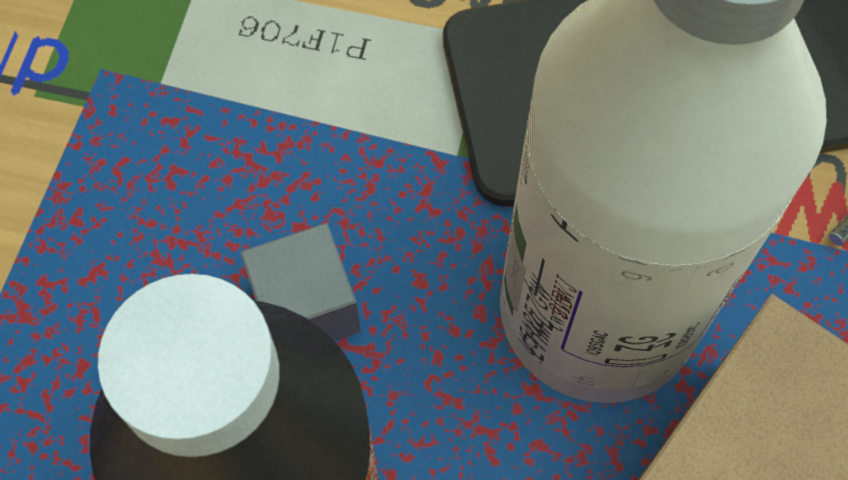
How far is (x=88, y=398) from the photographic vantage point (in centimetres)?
37.8

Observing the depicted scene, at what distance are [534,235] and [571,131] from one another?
0.05 m

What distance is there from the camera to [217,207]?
15.93 inches

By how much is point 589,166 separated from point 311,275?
0.13 metres

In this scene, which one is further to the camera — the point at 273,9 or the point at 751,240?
the point at 273,9

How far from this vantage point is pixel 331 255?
36.7 centimetres

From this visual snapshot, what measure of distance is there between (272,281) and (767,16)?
0.19 m

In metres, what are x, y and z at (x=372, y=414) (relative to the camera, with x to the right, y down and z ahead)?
(-0.016, 0.055, 0.376)

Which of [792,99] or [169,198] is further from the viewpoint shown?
[169,198]

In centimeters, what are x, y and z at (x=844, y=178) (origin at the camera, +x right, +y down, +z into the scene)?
(14.4, -2.1, 40.9)

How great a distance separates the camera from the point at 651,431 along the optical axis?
14.70 inches

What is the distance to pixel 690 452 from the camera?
0.30 metres

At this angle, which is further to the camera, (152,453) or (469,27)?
(469,27)

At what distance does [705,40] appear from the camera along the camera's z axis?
0.22 m

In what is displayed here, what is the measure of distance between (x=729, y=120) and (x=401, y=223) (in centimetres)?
17.9

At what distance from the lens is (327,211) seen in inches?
15.90

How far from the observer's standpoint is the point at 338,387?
248 mm
